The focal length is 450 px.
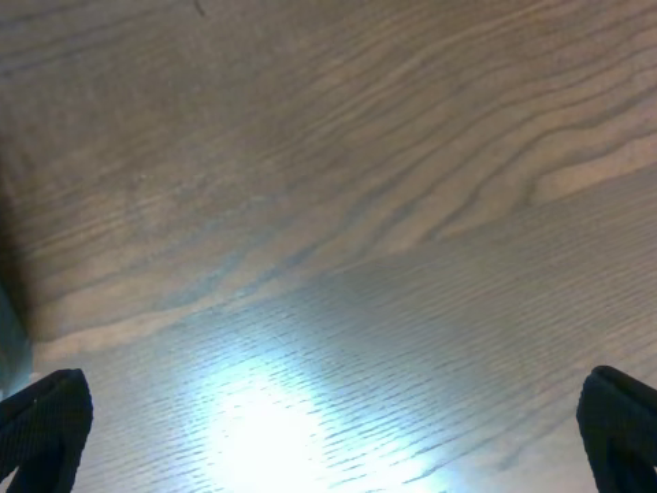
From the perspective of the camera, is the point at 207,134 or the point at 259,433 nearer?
the point at 207,134

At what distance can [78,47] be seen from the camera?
28.8 centimetres

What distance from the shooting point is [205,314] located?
12.18 inches

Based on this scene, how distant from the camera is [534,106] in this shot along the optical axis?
0.288 m

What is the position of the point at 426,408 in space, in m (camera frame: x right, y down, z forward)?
(0.070, 0.116, 0.316)

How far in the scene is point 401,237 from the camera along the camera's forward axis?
30.0 cm

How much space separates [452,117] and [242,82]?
13.9cm

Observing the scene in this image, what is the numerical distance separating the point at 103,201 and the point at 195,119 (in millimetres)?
83

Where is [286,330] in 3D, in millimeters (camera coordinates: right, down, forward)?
(-29, 59, 310)

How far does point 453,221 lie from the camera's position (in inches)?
11.75

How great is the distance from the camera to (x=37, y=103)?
0.293m

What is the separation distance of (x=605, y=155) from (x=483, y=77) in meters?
0.098

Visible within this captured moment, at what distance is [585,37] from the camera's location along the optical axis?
0.281 metres

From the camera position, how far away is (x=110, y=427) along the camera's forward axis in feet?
1.054

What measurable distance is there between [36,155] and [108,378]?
0.525 ft

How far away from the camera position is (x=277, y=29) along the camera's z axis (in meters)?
0.284

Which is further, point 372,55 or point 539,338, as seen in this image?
point 539,338

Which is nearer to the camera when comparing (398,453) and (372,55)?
(372,55)

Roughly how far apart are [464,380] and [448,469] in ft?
0.227

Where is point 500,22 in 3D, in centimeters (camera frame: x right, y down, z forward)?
(11.1, -14.4, 28.1)

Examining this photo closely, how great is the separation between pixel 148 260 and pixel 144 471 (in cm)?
15.6
